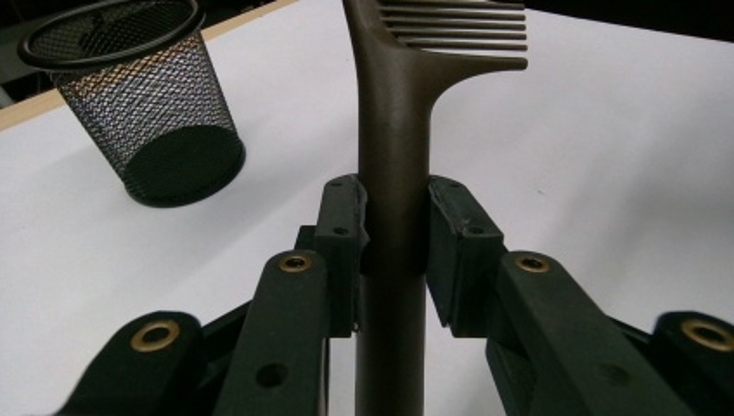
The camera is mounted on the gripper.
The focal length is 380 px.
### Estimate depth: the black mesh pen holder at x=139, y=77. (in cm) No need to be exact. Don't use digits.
Eighteen centimetres.

